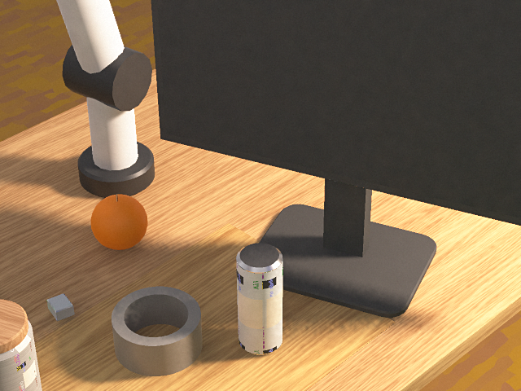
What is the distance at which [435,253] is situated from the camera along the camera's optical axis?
5.264 ft

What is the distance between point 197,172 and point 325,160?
1.003 ft

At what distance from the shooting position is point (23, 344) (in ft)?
4.23

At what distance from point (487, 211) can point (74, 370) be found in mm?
523

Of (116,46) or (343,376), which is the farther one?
(116,46)

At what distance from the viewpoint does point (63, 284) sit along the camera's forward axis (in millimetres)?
1570

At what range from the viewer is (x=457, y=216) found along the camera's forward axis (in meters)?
1.68

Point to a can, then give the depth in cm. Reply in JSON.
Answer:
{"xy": [260, 298], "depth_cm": 140.3}

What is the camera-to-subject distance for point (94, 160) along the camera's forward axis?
1723mm

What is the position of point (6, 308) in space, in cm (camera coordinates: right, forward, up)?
(-27.1, 131.0, -12.0)

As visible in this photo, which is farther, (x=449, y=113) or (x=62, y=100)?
(x=62, y=100)

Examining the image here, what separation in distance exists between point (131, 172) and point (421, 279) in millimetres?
435

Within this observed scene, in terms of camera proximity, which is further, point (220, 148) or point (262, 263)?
point (220, 148)

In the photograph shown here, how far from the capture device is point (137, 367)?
143.1cm

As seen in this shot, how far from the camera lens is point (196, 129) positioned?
61.94 inches

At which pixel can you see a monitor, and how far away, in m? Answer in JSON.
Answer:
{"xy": [352, 121], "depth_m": 1.467}

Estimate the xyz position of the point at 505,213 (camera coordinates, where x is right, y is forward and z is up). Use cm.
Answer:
(29.0, 144.9, -2.1)

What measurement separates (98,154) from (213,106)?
242 mm

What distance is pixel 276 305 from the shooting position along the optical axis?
1420 millimetres
